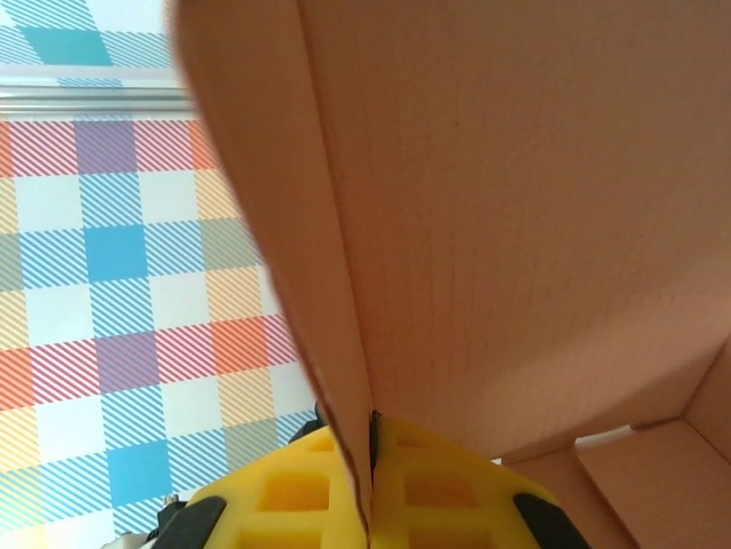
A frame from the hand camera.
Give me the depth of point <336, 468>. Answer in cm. Maybe 7.0 cm.
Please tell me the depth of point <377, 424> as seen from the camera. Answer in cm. 8.5 cm, roughly.
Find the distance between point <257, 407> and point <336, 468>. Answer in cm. That's roughly 73.4 cm.
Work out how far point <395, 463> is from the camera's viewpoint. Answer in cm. Close to 7.1 cm.
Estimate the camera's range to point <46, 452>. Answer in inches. Roughly 25.9 in from the viewpoint.
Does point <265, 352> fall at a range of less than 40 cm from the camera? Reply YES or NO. NO
